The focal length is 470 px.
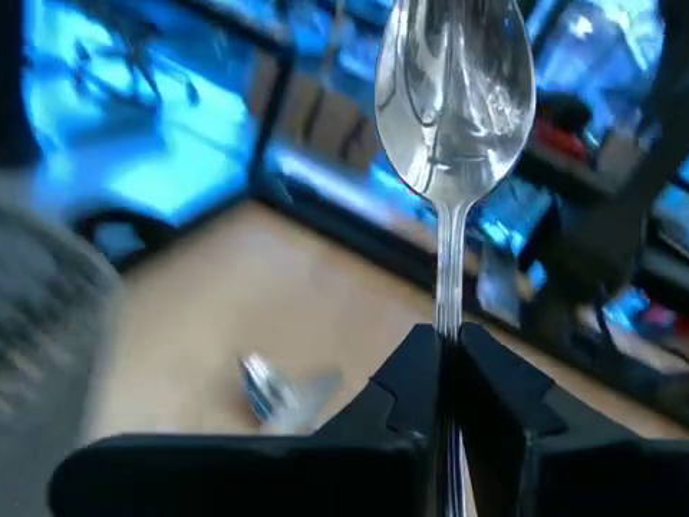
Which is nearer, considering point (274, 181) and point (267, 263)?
point (267, 263)

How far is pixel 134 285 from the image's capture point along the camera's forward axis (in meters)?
0.376

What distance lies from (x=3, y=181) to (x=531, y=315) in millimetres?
1956

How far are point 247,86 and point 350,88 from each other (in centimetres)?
68.8

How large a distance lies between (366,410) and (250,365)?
274 millimetres

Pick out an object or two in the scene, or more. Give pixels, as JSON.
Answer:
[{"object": "shiny spoon", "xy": [450, 101]}]

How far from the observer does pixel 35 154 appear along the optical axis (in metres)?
1.921

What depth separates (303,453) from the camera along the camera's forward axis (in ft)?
0.113

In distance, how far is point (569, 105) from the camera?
0.823 meters

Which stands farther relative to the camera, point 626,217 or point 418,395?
point 626,217

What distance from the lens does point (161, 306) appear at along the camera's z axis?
0.368m

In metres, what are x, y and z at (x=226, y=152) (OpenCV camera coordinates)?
(-0.647, -0.583, 2.654)

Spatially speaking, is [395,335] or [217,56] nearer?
[395,335]

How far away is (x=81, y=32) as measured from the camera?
111.77 inches

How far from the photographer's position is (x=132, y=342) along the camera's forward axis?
0.332m

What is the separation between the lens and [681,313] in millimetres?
773

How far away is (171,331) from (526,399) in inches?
12.89

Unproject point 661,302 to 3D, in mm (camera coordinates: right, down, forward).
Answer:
(572, 79, 783)
